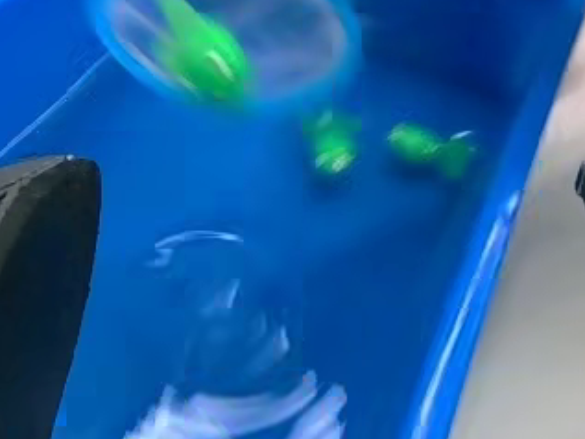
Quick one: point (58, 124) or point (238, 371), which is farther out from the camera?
point (58, 124)
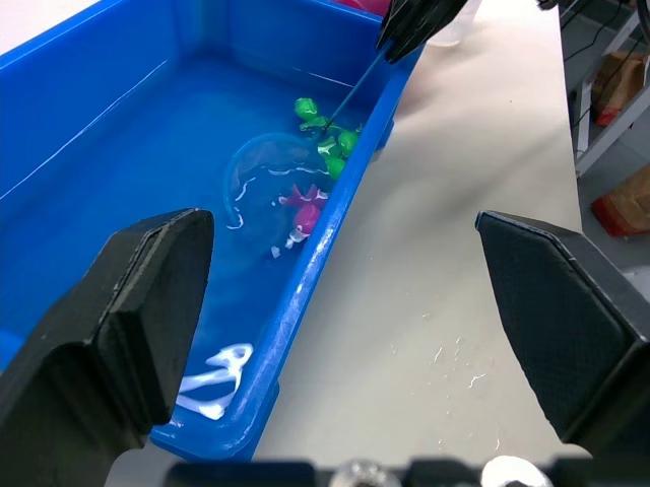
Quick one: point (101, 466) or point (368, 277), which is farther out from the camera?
point (368, 277)
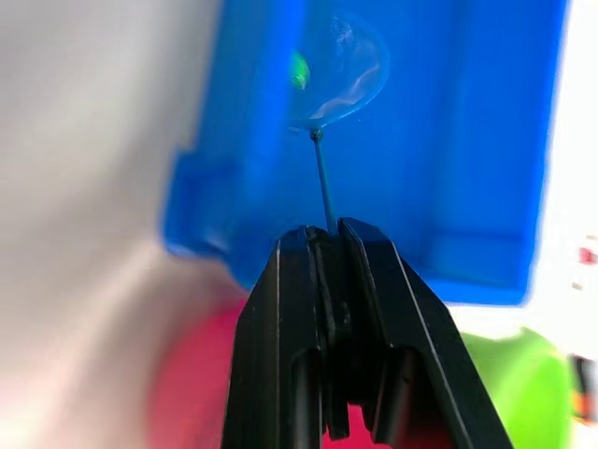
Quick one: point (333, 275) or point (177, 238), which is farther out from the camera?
point (177, 238)
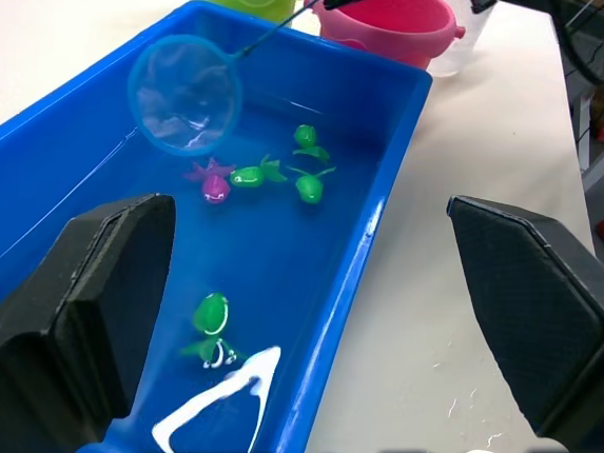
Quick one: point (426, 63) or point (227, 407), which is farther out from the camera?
point (426, 63)
